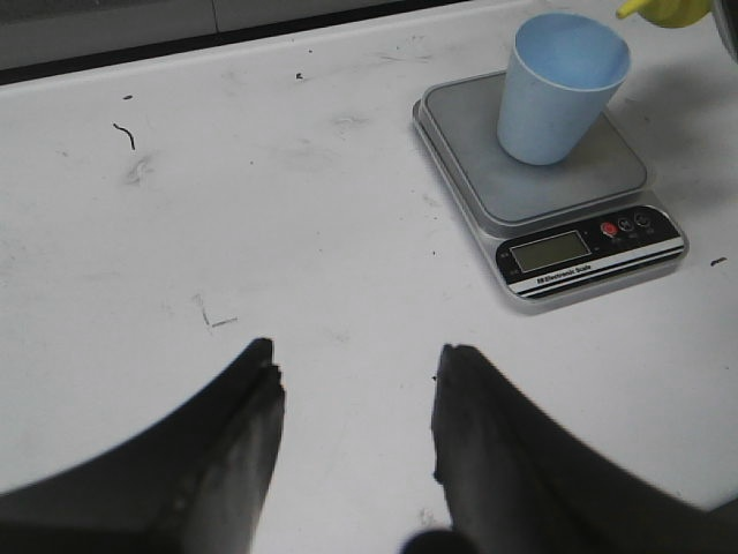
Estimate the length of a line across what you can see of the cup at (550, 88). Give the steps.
Physical span ≈ 6.5 cm
Edge pixels: (505, 77), (606, 102)
Span in the image = sqrt((606 - 505)^2 + (102 - 77)^2) = 104 px
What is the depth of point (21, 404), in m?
0.339
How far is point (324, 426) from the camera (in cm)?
34.3
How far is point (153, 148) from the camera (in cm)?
45.4
